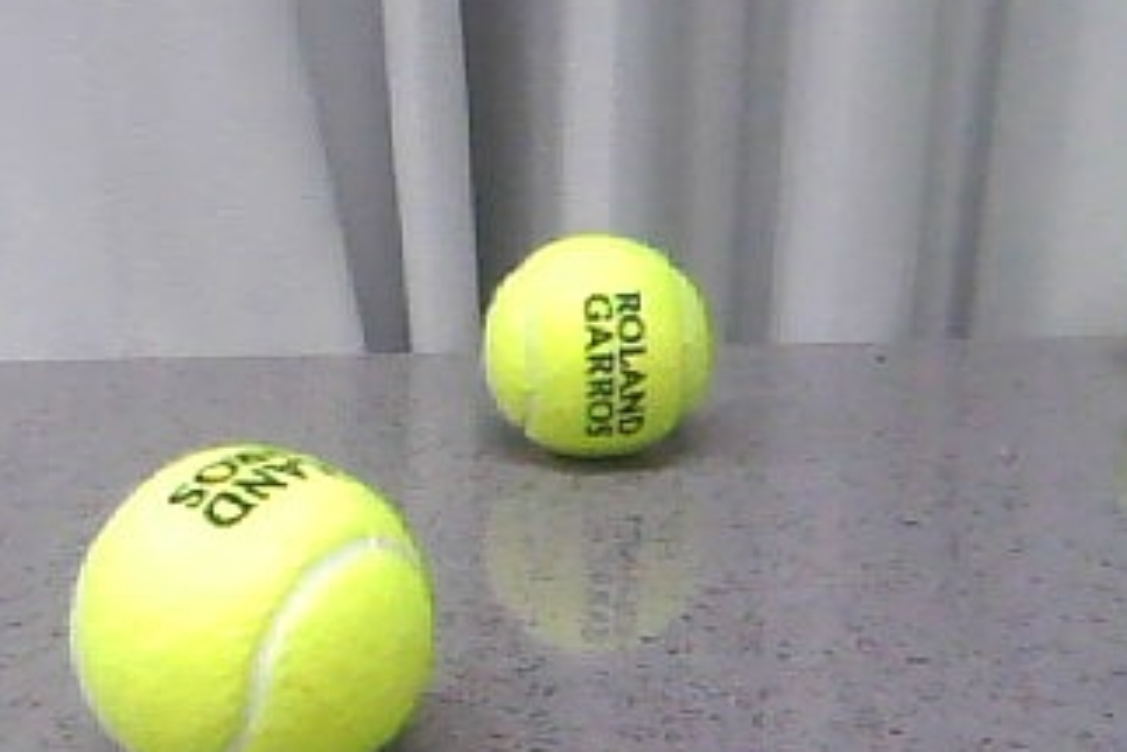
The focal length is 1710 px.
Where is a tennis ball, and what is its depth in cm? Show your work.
Location: (250, 613)
Endpoints: (71, 622), (432, 622)
Apparent span = 432 - 71 = 361 px
Actual span ≈ 6.8 cm
Depth = focal length · actual span / apparent span = 1710 · 6.8 / 361 = 32.2 cm
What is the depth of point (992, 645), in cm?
39.4
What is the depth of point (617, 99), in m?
0.624
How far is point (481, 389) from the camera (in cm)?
61.3
